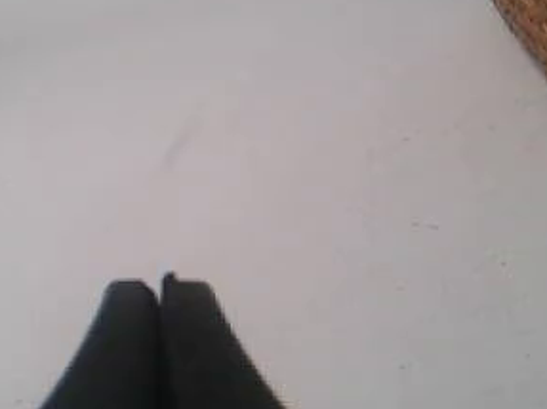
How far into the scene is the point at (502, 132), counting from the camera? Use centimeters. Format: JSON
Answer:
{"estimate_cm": 43.2}
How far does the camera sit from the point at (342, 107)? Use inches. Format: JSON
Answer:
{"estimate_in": 18.2}
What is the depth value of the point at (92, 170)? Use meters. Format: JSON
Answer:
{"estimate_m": 0.447}
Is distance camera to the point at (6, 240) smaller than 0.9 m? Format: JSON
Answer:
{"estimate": true}
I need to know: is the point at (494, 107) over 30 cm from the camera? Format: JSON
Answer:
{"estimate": true}
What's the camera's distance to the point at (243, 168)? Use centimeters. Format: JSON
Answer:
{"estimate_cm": 43.3}
